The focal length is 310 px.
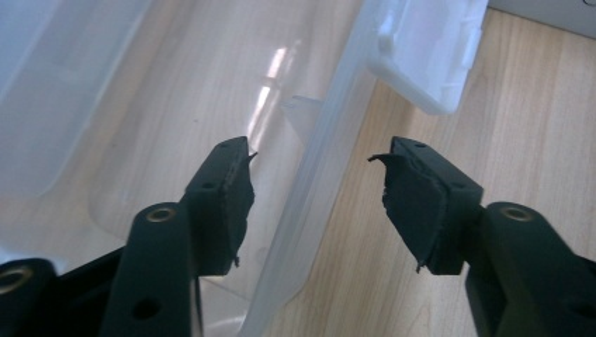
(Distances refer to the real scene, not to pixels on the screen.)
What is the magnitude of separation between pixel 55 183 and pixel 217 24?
184 millimetres

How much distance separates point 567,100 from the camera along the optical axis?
177 millimetres

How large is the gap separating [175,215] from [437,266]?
70 mm

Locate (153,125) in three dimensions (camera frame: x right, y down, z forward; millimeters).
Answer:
(-113, -34, 237)

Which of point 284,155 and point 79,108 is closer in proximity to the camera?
point 284,155

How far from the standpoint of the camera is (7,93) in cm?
27.9

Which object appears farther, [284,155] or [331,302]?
[284,155]

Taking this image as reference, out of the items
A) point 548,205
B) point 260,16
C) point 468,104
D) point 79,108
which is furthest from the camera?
point 79,108

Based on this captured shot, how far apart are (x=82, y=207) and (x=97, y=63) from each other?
0.419 ft

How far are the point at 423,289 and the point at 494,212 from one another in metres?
0.114

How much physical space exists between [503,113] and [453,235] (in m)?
0.144

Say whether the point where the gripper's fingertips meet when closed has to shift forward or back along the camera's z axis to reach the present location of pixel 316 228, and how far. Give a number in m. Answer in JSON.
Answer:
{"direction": "forward", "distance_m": 0.080}

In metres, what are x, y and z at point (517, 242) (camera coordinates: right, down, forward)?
(0.047, 0.016, 0.064)

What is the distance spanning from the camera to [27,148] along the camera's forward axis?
0.260 metres

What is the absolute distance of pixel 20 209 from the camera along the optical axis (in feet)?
0.810

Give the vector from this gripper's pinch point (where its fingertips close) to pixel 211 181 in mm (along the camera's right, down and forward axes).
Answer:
(-28, 8, -26)

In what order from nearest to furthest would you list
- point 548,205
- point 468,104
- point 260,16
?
point 548,205 < point 468,104 < point 260,16

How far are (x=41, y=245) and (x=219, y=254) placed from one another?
23.7 cm

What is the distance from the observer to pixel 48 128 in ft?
0.858

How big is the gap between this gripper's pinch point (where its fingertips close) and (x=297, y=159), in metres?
0.096

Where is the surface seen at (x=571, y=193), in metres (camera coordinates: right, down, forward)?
(0.149, 0.013, 0.165)

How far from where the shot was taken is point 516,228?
2.67 inches

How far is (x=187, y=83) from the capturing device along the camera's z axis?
24.0cm

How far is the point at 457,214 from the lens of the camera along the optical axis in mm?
77

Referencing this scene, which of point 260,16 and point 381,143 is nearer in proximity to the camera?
point 381,143

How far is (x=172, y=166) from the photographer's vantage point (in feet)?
0.737

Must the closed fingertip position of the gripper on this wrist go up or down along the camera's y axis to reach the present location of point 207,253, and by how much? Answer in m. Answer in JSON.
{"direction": "down", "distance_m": 0.028}
